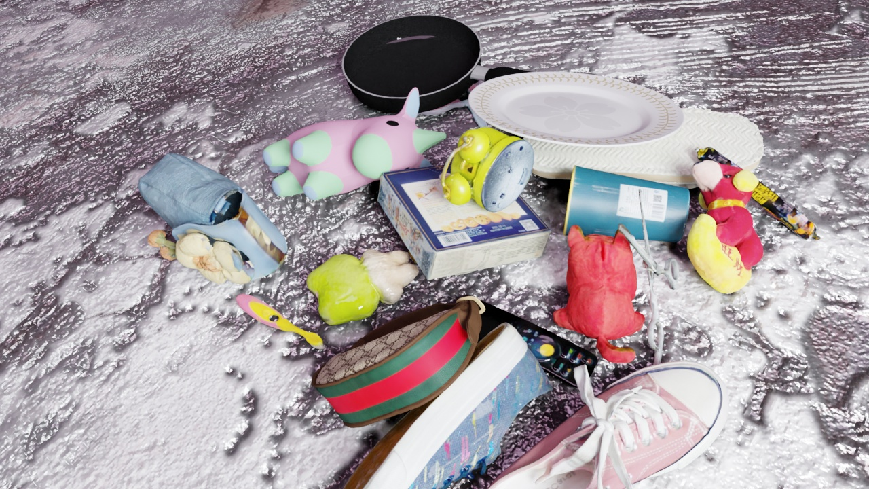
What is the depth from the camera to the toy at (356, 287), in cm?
68.1
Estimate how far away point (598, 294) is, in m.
0.548
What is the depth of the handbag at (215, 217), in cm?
73.0
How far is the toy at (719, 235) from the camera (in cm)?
62.8
